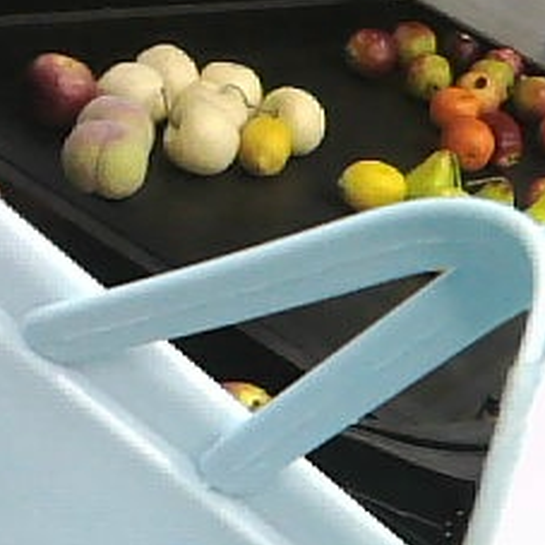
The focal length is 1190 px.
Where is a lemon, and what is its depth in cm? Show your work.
Position in the image: (370, 183)
Edge pixels: (339, 186), (404, 186)
Span in the image = 404 − 339 = 65 px
Real span ≈ 7.7 cm
Distance = focal length × real span / span in the image = 1190 × 7.7 / 65 = 141.0 cm
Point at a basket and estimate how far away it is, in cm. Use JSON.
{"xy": [8, 543], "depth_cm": 25.4}
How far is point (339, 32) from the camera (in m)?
1.931
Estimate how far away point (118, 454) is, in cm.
23.1
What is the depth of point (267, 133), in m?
1.381
